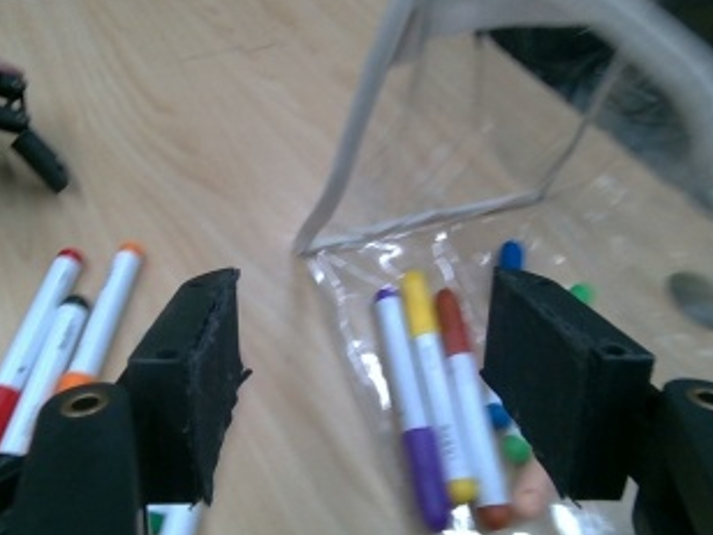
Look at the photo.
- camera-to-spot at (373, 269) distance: 33.4 cm
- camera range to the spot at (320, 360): 28.9 cm
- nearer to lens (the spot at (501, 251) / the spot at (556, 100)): the spot at (501, 251)
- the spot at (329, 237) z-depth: 33.6 cm
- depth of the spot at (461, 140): 43.4 cm
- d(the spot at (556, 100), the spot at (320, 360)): 36.3 cm
